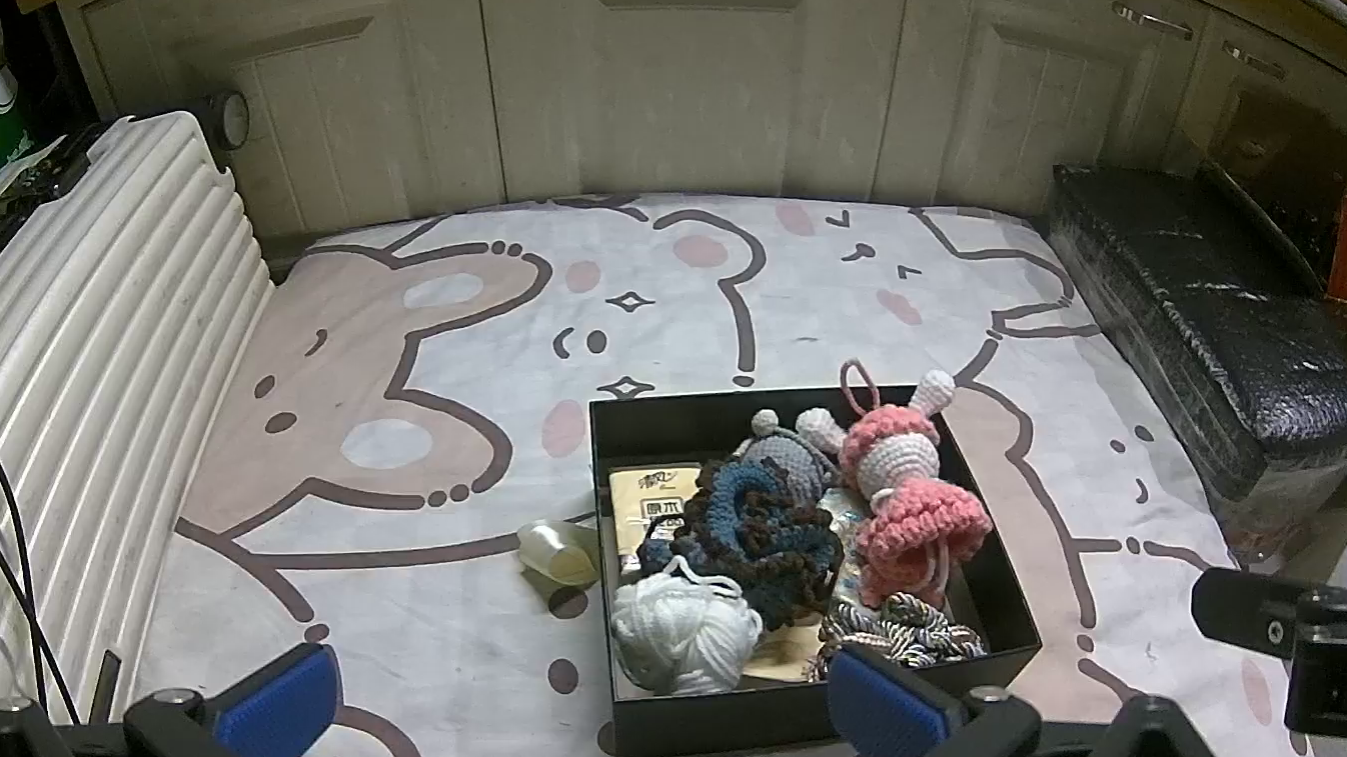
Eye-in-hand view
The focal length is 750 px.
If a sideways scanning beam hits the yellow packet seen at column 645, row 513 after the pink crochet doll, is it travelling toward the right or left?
left

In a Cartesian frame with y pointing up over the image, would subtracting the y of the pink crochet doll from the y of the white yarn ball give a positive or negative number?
negative

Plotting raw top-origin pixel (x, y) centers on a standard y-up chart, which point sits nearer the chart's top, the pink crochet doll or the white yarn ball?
the white yarn ball

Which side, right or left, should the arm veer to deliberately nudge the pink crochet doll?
right

